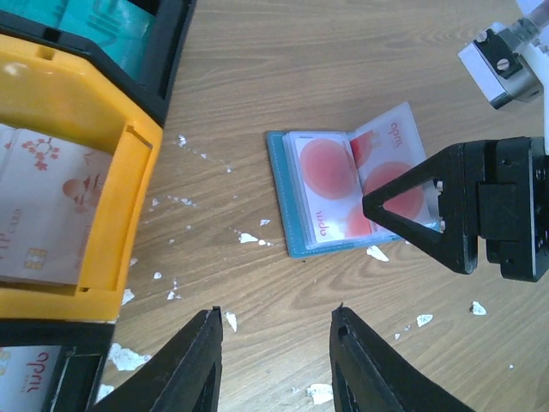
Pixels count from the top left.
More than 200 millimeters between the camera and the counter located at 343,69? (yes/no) Yes
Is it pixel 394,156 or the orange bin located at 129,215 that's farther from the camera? Pixel 394,156
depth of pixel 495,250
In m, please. 0.169 meters
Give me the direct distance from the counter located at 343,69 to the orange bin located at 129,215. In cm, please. 24.9 centimeters
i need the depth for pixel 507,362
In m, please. 0.311 meters
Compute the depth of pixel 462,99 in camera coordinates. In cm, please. 38.6 centimeters
